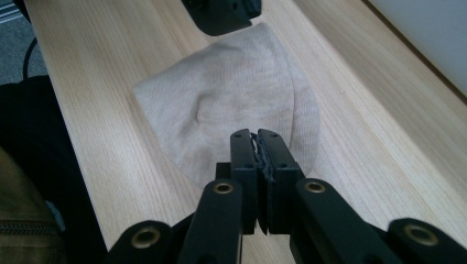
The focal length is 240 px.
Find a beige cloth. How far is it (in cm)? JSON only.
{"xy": [236, 88], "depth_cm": 14.6}
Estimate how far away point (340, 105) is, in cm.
14.8
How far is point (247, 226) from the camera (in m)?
0.067
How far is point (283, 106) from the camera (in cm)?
13.9
